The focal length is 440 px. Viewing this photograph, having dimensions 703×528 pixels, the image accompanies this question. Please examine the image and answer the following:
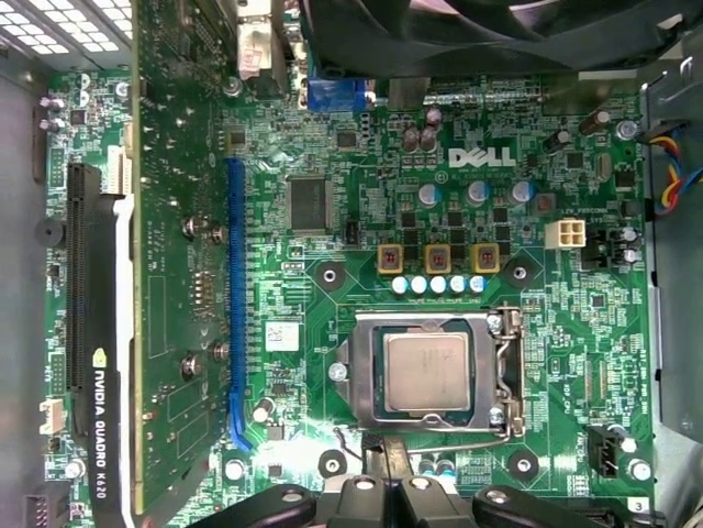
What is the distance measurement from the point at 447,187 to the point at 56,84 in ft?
0.560

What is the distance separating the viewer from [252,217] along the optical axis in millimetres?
177

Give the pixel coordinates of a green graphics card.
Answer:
(177, 275)

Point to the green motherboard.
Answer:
(549, 330)

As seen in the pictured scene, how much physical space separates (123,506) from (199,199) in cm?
8.7

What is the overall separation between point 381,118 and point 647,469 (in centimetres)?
17.1

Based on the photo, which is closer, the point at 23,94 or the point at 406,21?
the point at 406,21

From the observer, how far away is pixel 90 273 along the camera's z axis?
0.107 meters

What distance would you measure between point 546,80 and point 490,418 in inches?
5.21

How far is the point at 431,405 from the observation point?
0.545ft

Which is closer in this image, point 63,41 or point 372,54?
point 372,54

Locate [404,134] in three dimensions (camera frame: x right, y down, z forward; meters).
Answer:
(0.020, -0.051, 0.165)

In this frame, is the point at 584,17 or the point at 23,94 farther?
the point at 23,94

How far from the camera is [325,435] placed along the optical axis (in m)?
0.173

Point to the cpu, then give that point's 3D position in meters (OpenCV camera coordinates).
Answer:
(426, 371), at (0.029, 0.039, 0.166)

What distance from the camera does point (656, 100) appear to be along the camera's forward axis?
170 millimetres

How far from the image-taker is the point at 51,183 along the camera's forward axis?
0.594 ft

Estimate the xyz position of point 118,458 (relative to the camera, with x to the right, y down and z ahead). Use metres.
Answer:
(-0.057, 0.046, 0.105)

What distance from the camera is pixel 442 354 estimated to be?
0.166 metres

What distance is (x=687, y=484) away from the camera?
175 mm
